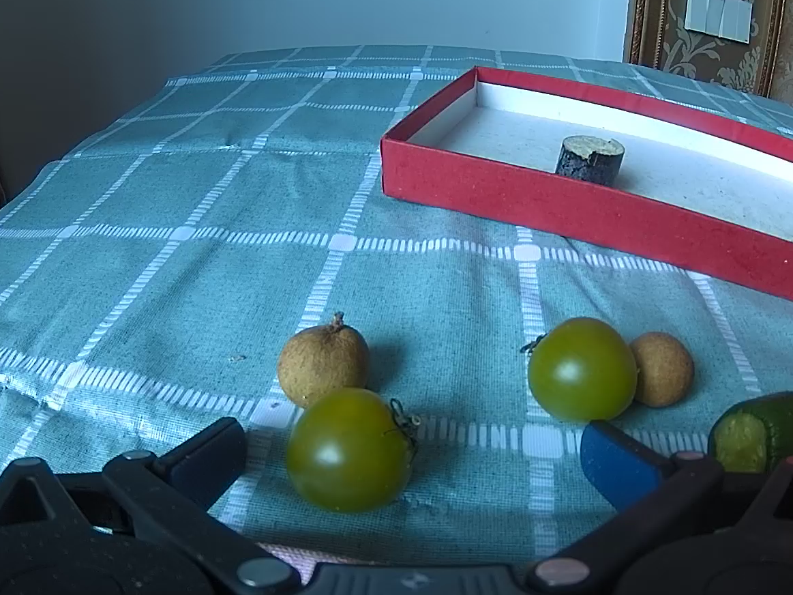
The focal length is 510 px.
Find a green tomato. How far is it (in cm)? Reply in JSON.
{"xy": [347, 456], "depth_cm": 12.1}
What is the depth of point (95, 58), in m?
0.691
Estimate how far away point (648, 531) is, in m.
0.068
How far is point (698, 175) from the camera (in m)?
0.313
